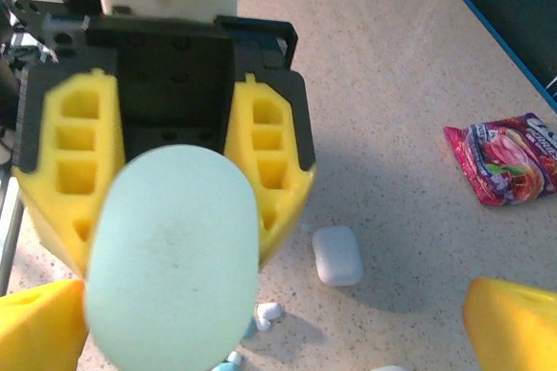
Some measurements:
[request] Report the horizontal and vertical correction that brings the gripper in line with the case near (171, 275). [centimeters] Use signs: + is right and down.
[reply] (-2.4, -1.1)
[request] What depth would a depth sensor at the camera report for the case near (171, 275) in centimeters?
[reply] 8.5
